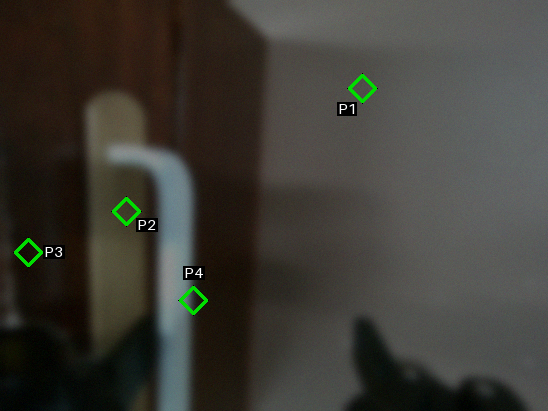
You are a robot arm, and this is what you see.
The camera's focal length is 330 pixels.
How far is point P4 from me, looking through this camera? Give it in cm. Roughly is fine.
20

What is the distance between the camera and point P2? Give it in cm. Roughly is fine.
14

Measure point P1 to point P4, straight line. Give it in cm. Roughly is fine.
19

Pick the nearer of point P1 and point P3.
point P3

